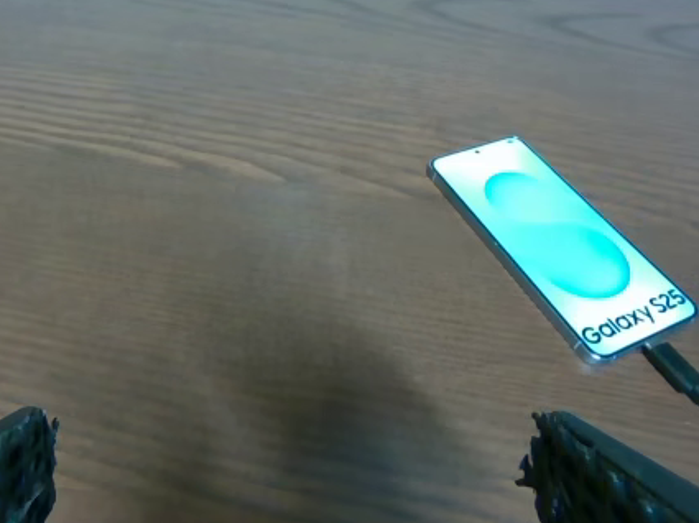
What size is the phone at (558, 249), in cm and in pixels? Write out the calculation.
Real size ≈ 14.4 cm
Opposite edges: (460, 151), (651, 342)
Apparent size = √((651 − 460)² + (342 − 151)²) = 270 px
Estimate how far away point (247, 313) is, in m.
0.252
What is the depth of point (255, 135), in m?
0.337
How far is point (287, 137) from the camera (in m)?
0.338
